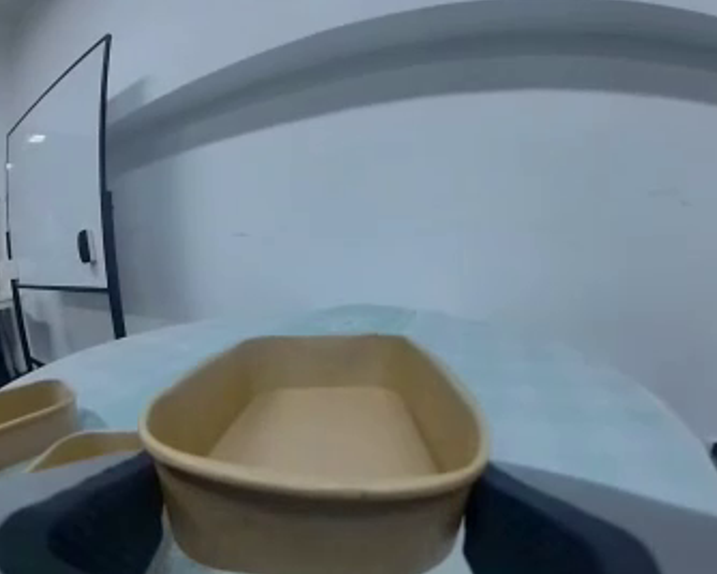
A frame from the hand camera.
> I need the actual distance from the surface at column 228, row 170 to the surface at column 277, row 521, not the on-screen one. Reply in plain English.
1161 millimetres
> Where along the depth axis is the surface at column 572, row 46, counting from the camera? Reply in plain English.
It's about 659 millimetres away.
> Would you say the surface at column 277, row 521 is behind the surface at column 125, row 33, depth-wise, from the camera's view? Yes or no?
no
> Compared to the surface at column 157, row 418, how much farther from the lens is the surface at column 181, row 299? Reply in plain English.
1117 millimetres more distance.
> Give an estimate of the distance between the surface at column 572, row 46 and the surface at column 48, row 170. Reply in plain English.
Straight line: 1874 millimetres.
